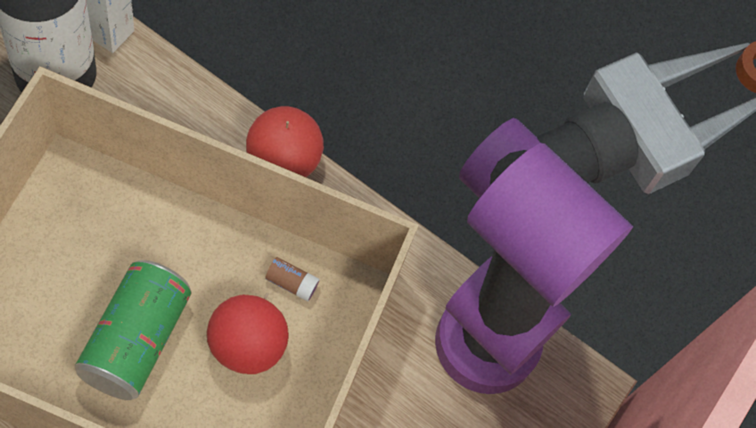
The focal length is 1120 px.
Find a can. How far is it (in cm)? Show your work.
Position in the image: (134, 330)
Endpoints: (101, 390), (168, 268)
Apparent size = √((168 − 101)² + (390 − 268)²) = 139 px
Physical size ≈ 13.1 cm
Distance from the camera = focal length × physical size ÷ apparent size = 1120 × 13.1 ÷ 139 = 105.6 cm
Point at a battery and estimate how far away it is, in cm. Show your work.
Position in the image: (291, 278)
Endpoints: (269, 267), (314, 290)
Apparent size = √((314 − 269)² + (290 − 267)²) = 51 px
Physical size ≈ 5.2 cm
Distance from the camera = focal length × physical size ÷ apparent size = 1120 × 5.2 ÷ 51 = 114.2 cm
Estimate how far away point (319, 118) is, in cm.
229.5
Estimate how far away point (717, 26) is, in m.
2.542
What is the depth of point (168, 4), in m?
2.365
